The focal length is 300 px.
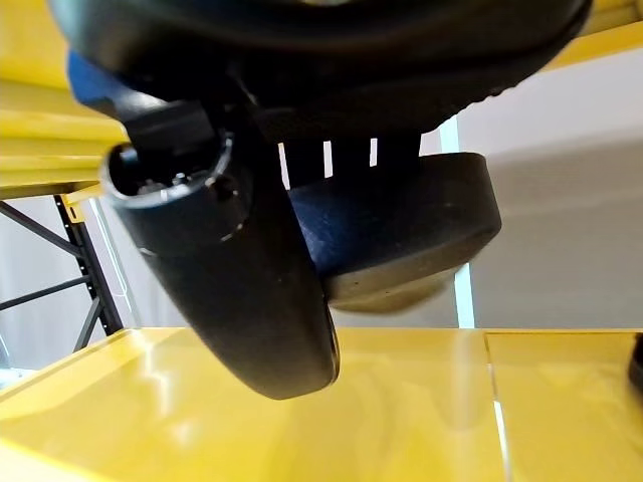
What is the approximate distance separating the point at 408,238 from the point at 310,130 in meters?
0.037

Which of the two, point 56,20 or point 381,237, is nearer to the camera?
point 56,20

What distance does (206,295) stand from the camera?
6.2 centimetres

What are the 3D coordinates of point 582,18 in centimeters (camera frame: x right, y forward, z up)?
(4.2, 4.8, 3.7)

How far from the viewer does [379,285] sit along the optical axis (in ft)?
0.266

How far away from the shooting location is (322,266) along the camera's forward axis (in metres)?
0.080

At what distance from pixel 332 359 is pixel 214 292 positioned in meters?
0.038

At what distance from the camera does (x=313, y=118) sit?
0.062 meters

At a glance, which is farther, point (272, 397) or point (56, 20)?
point (272, 397)

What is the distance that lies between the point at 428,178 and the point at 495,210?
21mm

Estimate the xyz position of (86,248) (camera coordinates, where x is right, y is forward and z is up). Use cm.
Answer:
(-61.5, 79.3, 0.3)

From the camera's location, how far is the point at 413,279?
82 millimetres

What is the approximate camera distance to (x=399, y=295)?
9.1cm

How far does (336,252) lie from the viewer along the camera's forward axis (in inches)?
3.19

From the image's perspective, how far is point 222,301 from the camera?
0.207 feet

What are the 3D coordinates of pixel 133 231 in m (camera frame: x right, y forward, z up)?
(-0.036, 0.057, 0.003)

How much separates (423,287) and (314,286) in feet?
0.118

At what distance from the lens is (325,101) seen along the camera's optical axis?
0.058 meters

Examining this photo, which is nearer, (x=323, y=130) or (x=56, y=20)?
(x=56, y=20)

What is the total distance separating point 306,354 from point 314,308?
0.040 feet

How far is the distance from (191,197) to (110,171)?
0.020m
